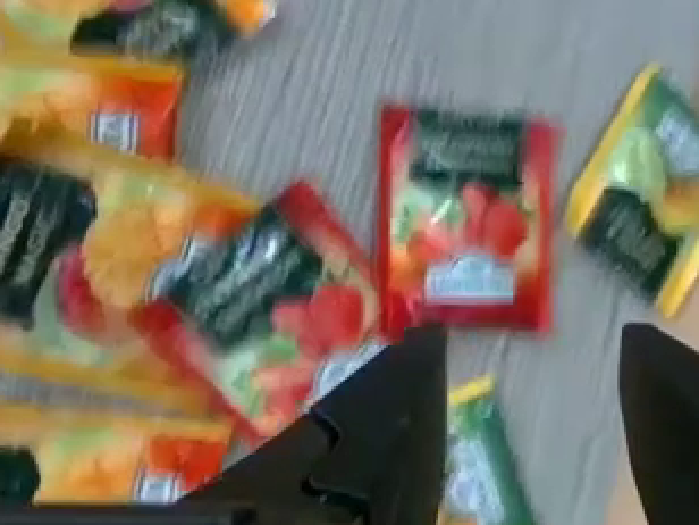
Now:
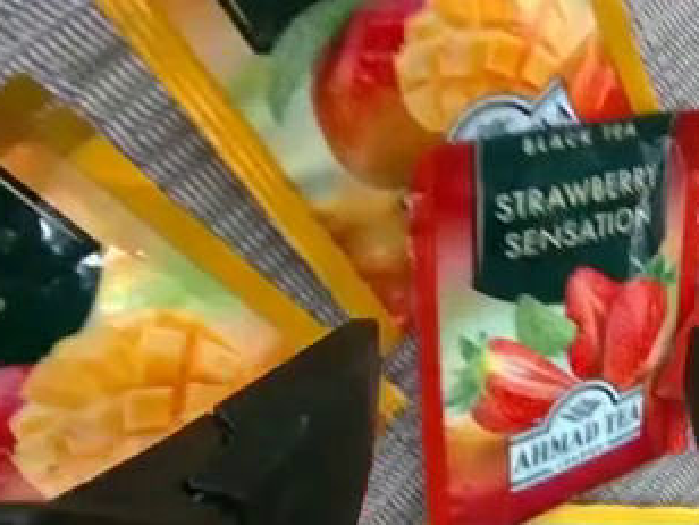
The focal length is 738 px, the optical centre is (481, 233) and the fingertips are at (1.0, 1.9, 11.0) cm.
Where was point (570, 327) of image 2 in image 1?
[291, 338]
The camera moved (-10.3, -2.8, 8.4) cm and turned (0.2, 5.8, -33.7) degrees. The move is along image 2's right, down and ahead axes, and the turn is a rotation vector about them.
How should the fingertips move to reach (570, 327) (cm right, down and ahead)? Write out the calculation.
Same point in image 1: (291, 338)
Lens distortion: small
Corrected for the turn = (291, 338) rotated by (-0.2, -5.8, 33.7) degrees = (185, 195)
Parallax in x = 185 - 570 = -385 px
Pixels from centre = 185 - 481 = -296 px
Depth = (focal length * move right - pixels from centre * move ahead) / parallax = (738 * (-10.3) - (-296) * 8.4) / (-385) = (-7601.4 - (-2486.4)) / (-385) = -5115 / (-385) = 13.3 cm
Right of the camera = (x - centre x) * depth / focal length = (570 - 481) * 13.3 / 738 = 1.6 cm
Down from the camera = (y - centre y) * depth / focal length = (327 - 233) * 13.3 / 738 = 1.7 cm
Offset = (right, down, depth) - fingertips = (1.6, 1.7, 13.3) - (1.0, 1.9, 11.0) = (0.6, -0.2, 2.3) cm
Between the fingers? no
